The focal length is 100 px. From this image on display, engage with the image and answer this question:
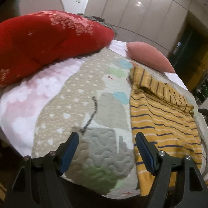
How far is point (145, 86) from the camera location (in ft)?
1.139

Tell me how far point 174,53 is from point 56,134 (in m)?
3.634

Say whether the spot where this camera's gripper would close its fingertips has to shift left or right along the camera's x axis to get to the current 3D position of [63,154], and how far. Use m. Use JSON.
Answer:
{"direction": "left", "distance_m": 0.039}

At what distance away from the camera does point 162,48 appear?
1689 mm

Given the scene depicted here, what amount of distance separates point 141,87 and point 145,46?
1.536ft

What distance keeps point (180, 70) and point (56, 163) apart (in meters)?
3.847

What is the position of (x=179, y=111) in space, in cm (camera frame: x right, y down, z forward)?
(34.0, 2.9, 34.8)

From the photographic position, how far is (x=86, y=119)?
21.2 centimetres

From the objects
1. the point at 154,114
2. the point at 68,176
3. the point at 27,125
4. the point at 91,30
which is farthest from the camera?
the point at 91,30

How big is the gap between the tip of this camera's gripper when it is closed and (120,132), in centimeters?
9.0

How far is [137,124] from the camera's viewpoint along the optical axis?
228 millimetres

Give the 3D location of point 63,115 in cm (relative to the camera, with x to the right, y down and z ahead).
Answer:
(-9.0, 2.4, 20.1)

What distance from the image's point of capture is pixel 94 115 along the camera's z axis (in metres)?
0.226

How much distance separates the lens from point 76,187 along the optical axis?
12.8 cm

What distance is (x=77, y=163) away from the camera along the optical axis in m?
0.151

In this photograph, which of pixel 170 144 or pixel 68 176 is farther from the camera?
pixel 170 144

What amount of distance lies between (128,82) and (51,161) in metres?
0.385

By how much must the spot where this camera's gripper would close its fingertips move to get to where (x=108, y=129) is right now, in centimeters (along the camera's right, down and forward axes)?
(0.5, 1.7, 7.8)

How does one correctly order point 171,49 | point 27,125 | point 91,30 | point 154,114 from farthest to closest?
point 171,49, point 91,30, point 154,114, point 27,125

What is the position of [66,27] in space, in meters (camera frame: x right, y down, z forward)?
(-0.141, -0.285, 0.262)

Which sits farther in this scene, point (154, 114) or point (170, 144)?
point (154, 114)

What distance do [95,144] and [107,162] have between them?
43 mm

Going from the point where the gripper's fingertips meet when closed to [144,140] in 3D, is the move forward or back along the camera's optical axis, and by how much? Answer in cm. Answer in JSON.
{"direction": "back", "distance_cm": 3.9}

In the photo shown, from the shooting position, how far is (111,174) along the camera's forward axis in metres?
0.154

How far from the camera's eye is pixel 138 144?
99mm

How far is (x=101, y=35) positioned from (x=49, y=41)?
323 millimetres
